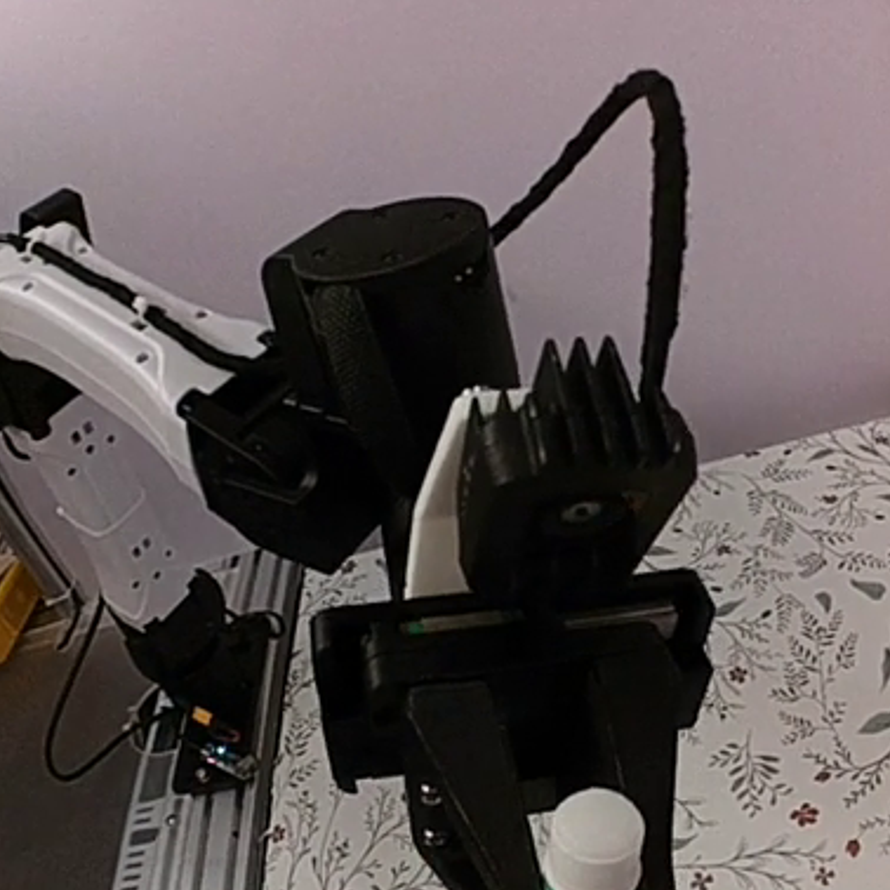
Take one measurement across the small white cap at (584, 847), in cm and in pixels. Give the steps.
Actual size ≈ 1.7 cm
Edges: (550, 845), (642, 851)
Size in pixels = sqrt((642 - 550)^2 + (851 - 845)^2) = 92 px
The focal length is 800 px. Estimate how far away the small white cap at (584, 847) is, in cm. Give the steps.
Depth = focal length * actual size / size in pixels = 800 * 1.7 / 92 = 14.8 cm
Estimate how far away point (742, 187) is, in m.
0.67
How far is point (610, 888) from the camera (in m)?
0.14
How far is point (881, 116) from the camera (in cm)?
63.5
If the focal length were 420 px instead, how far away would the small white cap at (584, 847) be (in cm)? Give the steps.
Depth = focal length * actual size / size in pixels = 420 * 1.7 / 92 = 7.8 cm
